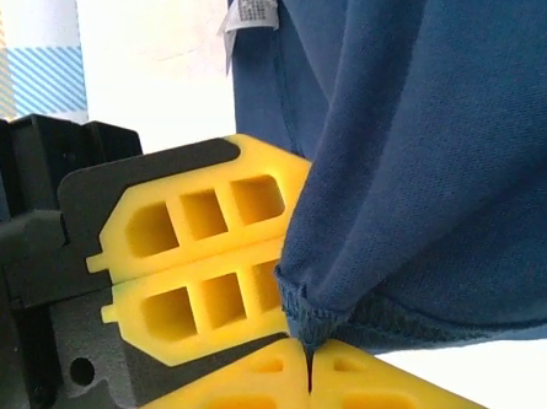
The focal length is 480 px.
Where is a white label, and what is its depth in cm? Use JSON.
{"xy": [248, 5], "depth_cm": 23.7}
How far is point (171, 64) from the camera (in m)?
0.39
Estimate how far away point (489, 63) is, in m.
0.11
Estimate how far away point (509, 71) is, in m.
0.10
